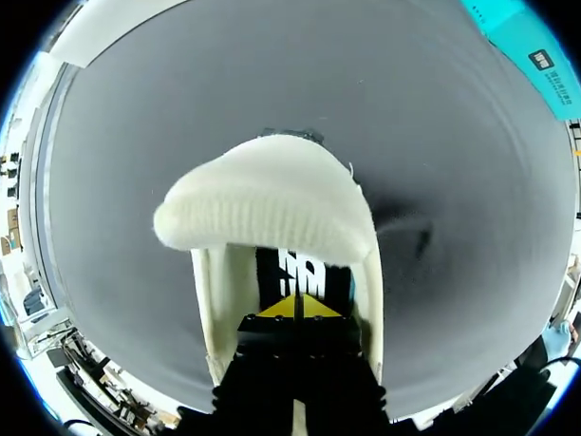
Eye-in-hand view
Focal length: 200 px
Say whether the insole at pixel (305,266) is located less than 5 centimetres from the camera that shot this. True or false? false
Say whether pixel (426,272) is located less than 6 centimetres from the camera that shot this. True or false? false
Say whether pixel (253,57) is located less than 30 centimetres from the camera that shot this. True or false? true
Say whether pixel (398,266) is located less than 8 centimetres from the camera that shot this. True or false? false
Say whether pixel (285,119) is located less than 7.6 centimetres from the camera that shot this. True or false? false
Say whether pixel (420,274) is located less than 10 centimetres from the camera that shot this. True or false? false
